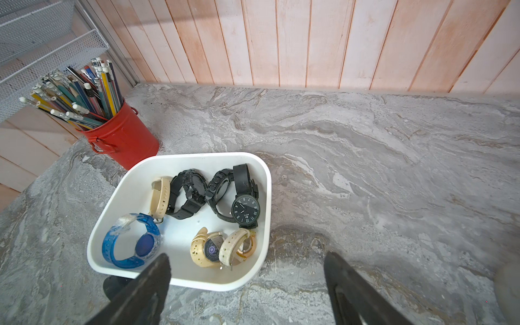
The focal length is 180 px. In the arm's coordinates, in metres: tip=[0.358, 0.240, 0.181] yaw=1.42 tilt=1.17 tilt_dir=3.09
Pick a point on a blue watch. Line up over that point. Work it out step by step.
Blue watch: at (149, 243)
Where the gripper would land: (281, 298)
Offset right in the picture ≈ -0.192 m
Offset up in the picture ≈ 0.064 m
Picture right, in the arm's axes = (cos(yaw), sin(yaw)) = (cos(1.42), sin(1.42)) = (0.150, 0.989)
Picture up, in the arm's axes = (-sin(yaw), cos(yaw)) = (-0.989, 0.150)
Move = offset right * picture right + offset up * picture up = -0.192 * (0.150, 0.989) + 0.064 * (-0.989, 0.150) = (-0.092, -0.180) m
Goal = tip + move = (0.358, 0.240) + (-0.092, -0.180) = (0.266, 0.060) m
Distance to move = sqrt((-0.092)^2 + (-0.180)^2) = 0.202 m
Lined up to begin with (within 0.02 m)? 0.202 >= 0.02, so no
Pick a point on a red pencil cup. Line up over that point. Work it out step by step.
Red pencil cup: at (123, 138)
Where the gripper would land: (281, 298)
Offset right in the picture ≈ -0.268 m
Offset up in the picture ≈ 0.229 m
Picture right, in the arm's axes = (cos(yaw), sin(yaw)) = (cos(1.42), sin(1.42)) = (0.150, 0.989)
Picture up, in the arm's axes = (-sin(yaw), cos(yaw)) = (-0.989, 0.150)
Move = offset right * picture right + offset up * picture up = -0.268 * (0.150, 0.989) + 0.229 * (-0.989, 0.150) = (-0.267, -0.231) m
Goal = tip + move = (0.358, 0.240) + (-0.267, -0.231) = (0.091, 0.009) m
Distance to move = sqrt((-0.267)^2 + (-0.231)^2) = 0.353 m
Lined up to begin with (within 0.02 m)? 0.353 >= 0.02, so no
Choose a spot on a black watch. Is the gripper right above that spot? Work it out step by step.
Black watch: at (246, 207)
Where the gripper would land: (281, 298)
Offset right in the picture ≈ -0.035 m
Offset up in the picture ≈ 0.096 m
Picture right, in the arm's axes = (cos(yaw), sin(yaw)) = (cos(1.42), sin(1.42)) = (0.150, 0.989)
Picture up, in the arm's axes = (-sin(yaw), cos(yaw)) = (-0.989, 0.150)
Move = offset right * picture right + offset up * picture up = -0.035 * (0.150, 0.989) + 0.096 * (-0.989, 0.150) = (-0.100, -0.020) m
Goal = tip + move = (0.358, 0.240) + (-0.100, -0.020) = (0.258, 0.220) m
Distance to move = sqrt((-0.100)^2 + (-0.020)^2) = 0.102 m
Lined up (within 0.02 m)? 0.102 >= 0.02, so no
